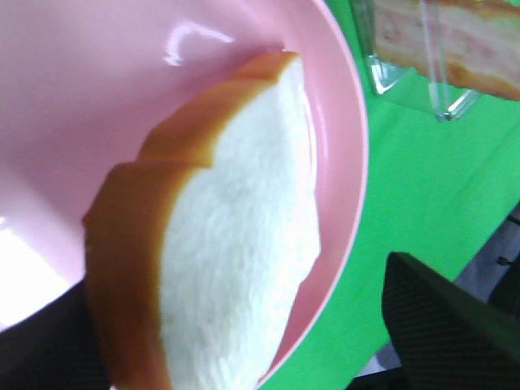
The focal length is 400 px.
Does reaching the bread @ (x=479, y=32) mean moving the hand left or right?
right
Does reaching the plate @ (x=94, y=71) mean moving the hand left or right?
left
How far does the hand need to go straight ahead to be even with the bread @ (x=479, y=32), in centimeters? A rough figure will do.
around 8 centimeters
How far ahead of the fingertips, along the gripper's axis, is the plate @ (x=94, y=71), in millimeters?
around 42 millimeters
